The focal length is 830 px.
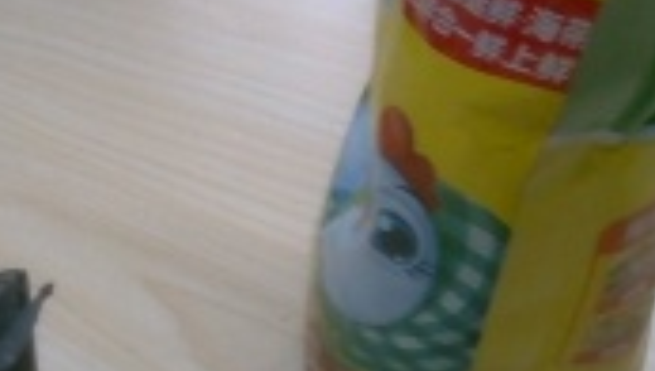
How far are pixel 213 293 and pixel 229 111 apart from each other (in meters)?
0.106

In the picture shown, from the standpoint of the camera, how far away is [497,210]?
13.8cm

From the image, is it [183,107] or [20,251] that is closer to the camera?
[20,251]

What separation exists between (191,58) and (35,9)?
0.104 meters

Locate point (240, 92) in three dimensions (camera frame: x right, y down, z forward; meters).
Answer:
(-0.035, -0.037, 0.335)

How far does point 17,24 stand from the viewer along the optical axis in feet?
1.289

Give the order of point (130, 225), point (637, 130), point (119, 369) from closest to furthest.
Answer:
point (637, 130) < point (119, 369) < point (130, 225)

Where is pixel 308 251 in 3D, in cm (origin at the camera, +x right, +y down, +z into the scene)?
(-0.6, 2.0, 25.0)

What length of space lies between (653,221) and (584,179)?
0.058 feet

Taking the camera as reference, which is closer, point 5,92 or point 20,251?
point 20,251

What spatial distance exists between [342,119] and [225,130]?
0.045 meters

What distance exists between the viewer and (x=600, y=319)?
6.01 inches

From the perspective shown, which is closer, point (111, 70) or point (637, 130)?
point (637, 130)

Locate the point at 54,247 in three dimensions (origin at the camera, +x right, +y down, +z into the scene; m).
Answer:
(-0.085, 0.020, 0.252)

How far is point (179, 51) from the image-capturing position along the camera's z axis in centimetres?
36.8

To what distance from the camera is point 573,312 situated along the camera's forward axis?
151 millimetres

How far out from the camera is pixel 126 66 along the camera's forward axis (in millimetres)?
357

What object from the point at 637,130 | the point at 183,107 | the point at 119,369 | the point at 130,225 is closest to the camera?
the point at 637,130

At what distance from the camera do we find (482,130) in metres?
0.132

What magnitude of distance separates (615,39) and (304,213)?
15.7 centimetres

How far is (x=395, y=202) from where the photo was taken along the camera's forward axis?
0.149 meters

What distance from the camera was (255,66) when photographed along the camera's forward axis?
356 mm
